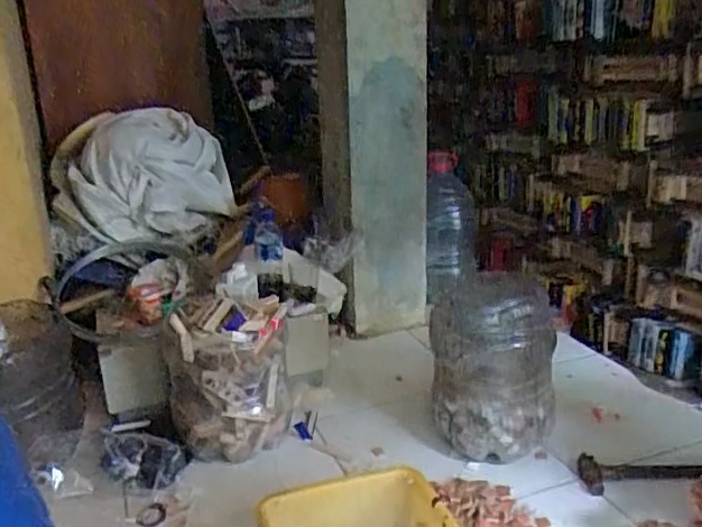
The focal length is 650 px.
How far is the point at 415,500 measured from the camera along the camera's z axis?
101.9 cm

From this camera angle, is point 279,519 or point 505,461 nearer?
point 279,519

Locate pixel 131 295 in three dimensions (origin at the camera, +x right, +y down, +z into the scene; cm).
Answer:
(-48.6, 7.1, 144.2)

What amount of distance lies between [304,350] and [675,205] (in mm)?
1082

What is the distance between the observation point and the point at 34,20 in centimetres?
172.1

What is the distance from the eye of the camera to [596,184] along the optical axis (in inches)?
79.00

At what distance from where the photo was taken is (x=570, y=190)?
83.31 inches

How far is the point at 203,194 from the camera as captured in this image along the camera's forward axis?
1601 mm

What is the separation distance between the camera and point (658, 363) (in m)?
1.837

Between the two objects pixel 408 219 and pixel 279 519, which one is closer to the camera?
pixel 279 519

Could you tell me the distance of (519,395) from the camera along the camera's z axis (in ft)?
3.882

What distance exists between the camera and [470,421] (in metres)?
1.210

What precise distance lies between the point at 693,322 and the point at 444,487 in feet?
3.182

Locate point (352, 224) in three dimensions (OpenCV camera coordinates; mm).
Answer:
(4, -101, 1691)

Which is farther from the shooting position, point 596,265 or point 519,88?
point 519,88

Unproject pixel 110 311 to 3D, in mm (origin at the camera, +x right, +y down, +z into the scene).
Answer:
(-528, 105, 1428)

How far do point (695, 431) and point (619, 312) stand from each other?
1.956ft

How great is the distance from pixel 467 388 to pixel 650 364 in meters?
0.920

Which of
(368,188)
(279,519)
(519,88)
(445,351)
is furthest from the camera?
(519,88)

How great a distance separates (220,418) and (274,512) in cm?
26.0

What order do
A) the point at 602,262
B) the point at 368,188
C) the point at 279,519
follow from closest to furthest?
the point at 279,519
the point at 368,188
the point at 602,262

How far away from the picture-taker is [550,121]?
7.178 feet

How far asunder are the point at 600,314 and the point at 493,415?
949 mm
